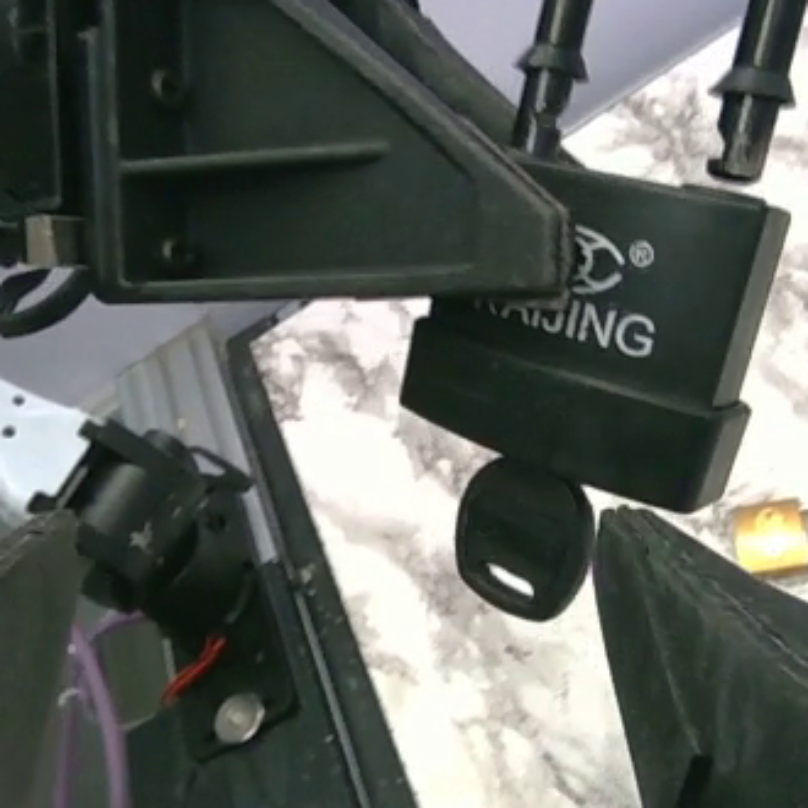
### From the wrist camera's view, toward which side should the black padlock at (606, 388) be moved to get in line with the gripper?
Left.

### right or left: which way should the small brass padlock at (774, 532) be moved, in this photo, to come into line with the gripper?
Left.

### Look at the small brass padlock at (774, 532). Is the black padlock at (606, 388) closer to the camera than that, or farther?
Closer.

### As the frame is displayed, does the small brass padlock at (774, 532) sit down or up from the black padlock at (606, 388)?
Down.

